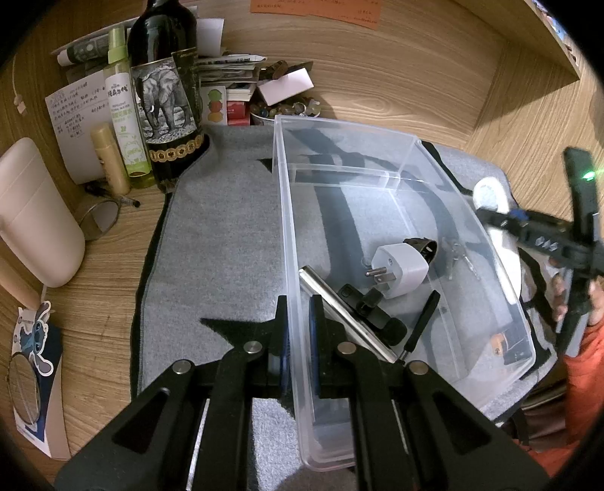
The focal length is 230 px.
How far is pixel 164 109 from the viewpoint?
157mm

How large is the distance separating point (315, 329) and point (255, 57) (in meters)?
0.292

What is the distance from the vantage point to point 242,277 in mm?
179

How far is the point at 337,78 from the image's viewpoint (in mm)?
322

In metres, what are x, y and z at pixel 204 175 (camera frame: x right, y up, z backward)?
(-0.107, 0.075, -0.231)

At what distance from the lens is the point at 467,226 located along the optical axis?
0.161 meters

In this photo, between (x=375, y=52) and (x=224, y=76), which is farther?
(x=375, y=52)

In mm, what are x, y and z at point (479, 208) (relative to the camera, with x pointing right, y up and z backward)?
(192, 39, -194)

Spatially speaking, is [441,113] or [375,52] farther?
[441,113]

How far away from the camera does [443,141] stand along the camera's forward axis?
1.442ft

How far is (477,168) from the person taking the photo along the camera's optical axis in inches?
14.03

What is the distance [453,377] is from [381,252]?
12.9cm

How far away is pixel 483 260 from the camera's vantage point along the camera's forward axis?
14.4 cm

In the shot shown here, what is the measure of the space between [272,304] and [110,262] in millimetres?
176

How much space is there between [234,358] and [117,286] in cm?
17.6

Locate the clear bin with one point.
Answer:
(290, 234)

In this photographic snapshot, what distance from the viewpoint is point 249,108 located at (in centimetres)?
26.7

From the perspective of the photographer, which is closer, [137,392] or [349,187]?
[137,392]
